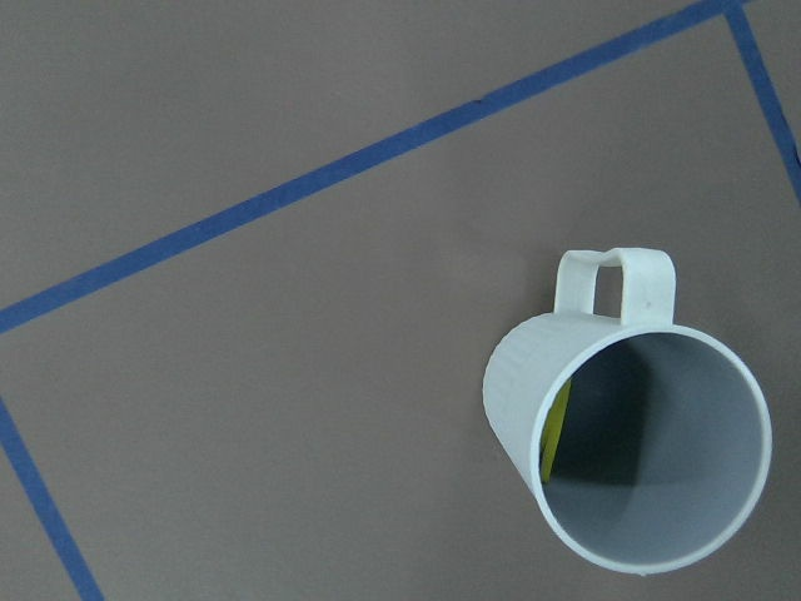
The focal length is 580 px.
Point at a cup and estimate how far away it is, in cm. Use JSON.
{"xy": [663, 457], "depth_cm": 24.0}
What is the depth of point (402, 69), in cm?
27.3
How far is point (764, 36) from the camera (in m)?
0.282
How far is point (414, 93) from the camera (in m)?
0.274
